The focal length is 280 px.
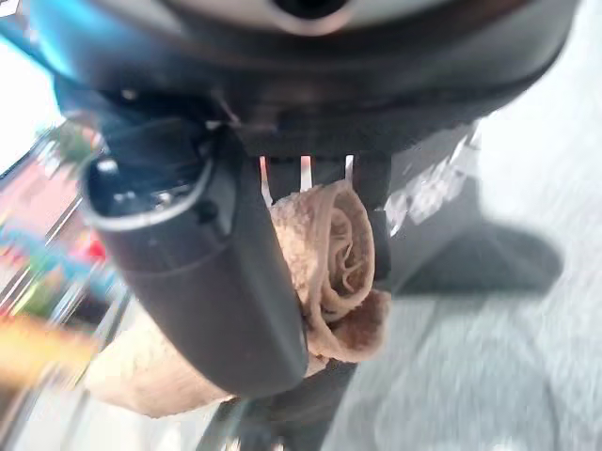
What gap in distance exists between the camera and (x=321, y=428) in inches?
7.56

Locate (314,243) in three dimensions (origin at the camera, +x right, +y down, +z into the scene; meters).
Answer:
(0.005, 0.003, 0.093)

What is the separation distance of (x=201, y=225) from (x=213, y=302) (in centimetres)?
2.1

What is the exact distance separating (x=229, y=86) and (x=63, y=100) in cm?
2.8

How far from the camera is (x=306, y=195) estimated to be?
99mm

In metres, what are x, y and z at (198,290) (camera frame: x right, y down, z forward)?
(-0.022, 0.013, 0.064)

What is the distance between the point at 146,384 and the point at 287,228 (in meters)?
0.11

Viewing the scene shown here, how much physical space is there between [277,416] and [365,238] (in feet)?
0.54

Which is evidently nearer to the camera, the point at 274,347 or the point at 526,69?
the point at 526,69

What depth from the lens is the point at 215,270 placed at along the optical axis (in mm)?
62

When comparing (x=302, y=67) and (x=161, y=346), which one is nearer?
(x=302, y=67)

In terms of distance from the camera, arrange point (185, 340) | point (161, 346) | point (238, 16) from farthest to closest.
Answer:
point (161, 346) > point (185, 340) > point (238, 16)

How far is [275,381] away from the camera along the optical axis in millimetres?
91

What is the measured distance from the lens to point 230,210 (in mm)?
60

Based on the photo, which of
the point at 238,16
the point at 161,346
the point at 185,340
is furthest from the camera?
the point at 161,346

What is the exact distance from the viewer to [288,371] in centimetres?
9.0

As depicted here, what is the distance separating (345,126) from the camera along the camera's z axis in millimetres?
62

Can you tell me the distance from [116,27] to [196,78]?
0.01 m

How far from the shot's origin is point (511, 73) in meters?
0.05

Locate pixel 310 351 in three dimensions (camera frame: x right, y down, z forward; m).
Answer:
(0.004, 0.040, 0.098)

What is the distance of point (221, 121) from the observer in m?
0.06

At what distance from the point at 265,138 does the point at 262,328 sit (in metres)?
0.05

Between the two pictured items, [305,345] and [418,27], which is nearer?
[418,27]
